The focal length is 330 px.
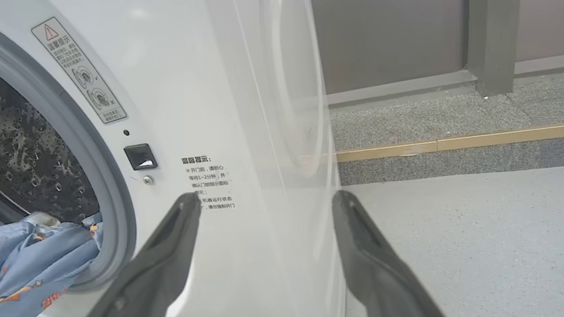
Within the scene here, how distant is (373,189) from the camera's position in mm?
955

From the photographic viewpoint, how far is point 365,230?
0.091 m

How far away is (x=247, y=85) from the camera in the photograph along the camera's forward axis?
23.8cm

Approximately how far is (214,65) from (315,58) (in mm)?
391

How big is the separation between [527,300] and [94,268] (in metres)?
0.686

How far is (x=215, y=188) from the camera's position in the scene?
9.84 inches

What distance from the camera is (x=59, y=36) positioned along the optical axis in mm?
226

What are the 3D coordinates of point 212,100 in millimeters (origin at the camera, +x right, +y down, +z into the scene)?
(-46, -38, 215)

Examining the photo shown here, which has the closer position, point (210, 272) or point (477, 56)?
point (210, 272)

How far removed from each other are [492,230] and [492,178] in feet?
0.669

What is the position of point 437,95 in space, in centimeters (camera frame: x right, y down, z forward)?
(48.9, -20.0, 106.5)

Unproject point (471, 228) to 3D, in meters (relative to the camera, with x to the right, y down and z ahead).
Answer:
(0.419, 0.155, 0.755)

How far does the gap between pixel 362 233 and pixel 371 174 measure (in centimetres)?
90.7

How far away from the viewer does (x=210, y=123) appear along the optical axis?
0.733 feet

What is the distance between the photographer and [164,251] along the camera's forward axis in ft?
0.267

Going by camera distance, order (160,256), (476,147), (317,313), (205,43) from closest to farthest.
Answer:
1. (160,256)
2. (205,43)
3. (317,313)
4. (476,147)

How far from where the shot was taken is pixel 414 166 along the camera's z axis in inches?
36.89

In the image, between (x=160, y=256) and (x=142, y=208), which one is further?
(x=142, y=208)

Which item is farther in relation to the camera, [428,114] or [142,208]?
[428,114]

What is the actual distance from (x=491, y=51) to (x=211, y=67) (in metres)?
0.997

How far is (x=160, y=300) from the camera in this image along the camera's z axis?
0.247 ft

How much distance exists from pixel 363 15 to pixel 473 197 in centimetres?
59.5

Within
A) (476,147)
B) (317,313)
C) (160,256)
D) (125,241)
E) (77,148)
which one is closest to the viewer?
(160,256)
